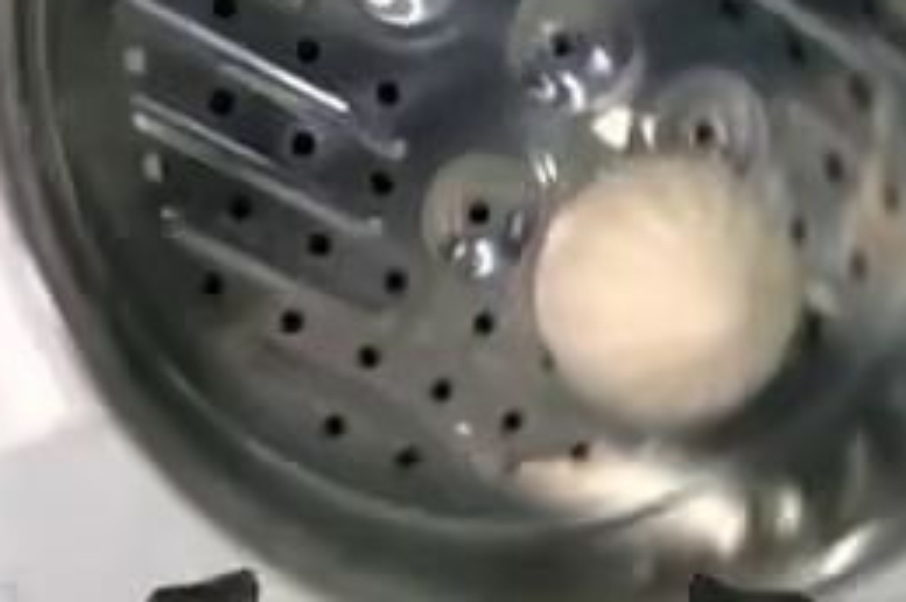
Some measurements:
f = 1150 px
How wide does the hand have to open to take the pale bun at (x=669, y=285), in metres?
0.07 metres.
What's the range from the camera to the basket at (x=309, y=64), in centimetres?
31 centimetres.
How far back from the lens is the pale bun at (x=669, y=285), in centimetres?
30 centimetres.
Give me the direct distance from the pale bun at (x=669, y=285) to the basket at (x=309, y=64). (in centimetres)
11 centimetres.
